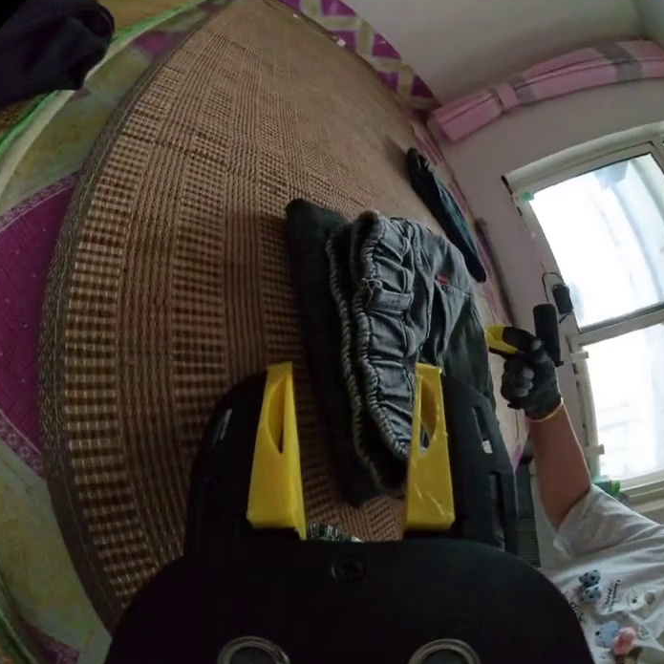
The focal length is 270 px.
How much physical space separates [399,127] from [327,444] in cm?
111.7

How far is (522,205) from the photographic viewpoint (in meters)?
1.29

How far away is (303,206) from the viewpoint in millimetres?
212

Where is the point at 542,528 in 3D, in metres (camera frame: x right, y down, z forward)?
(1.199, 1.120, 0.971)

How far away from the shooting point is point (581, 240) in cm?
113.7

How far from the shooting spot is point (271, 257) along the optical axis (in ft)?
0.68

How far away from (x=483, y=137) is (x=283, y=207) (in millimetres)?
1967

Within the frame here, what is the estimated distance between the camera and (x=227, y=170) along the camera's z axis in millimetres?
198

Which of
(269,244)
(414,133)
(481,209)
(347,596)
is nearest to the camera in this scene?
(347,596)

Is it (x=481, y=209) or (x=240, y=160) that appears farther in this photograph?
(x=481, y=209)

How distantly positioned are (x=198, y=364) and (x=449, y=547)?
145 millimetres

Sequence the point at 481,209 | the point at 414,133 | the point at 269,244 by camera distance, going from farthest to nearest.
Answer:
the point at 481,209
the point at 414,133
the point at 269,244

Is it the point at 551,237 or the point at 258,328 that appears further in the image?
the point at 551,237

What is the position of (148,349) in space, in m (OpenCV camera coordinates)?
(-0.097, 0.007, 0.125)

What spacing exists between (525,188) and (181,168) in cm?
190.5

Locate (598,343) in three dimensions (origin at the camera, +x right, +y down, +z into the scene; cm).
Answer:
(155.4, 2.1, 108.7)

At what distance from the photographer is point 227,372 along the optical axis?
15.4 cm

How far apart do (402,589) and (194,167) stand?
24.9 centimetres

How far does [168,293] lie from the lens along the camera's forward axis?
142 mm

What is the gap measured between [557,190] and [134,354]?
209.0cm

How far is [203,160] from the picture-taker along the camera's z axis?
178 millimetres

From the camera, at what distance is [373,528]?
0.611 ft

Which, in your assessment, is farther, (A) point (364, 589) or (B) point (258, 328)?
(B) point (258, 328)
